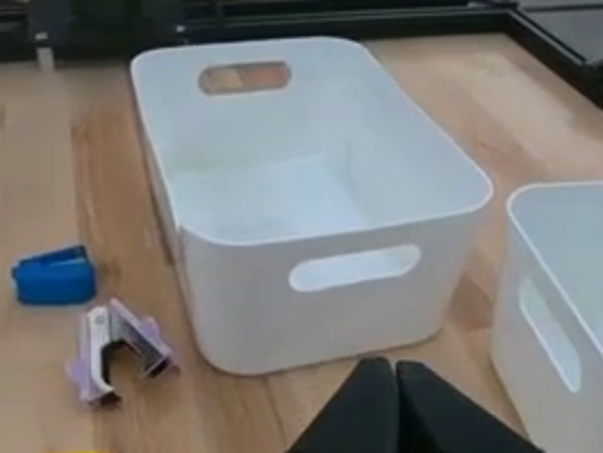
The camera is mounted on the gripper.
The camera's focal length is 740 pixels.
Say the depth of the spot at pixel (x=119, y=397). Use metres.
0.322 metres
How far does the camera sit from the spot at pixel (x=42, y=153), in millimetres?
496 millimetres
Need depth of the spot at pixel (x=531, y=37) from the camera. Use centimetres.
68.5 centimetres
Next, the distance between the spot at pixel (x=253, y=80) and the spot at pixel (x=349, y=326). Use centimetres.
21.4 centimetres
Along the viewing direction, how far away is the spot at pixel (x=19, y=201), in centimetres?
44.6 centimetres
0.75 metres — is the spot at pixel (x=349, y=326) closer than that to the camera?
yes
